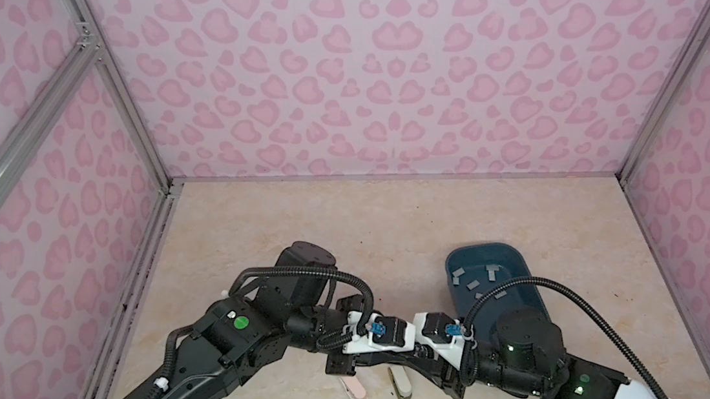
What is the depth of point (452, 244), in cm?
110.0
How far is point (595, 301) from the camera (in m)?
1.00
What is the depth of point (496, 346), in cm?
63.4
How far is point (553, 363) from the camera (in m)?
0.57
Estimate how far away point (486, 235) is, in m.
1.12
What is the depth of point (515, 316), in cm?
58.5
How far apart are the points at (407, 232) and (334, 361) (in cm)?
54.0
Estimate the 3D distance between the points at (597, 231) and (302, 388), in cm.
75.4
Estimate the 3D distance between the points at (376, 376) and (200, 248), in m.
0.50
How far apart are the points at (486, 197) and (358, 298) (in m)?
0.67
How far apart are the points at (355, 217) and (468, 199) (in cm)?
28.4
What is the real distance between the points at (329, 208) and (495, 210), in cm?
40.2
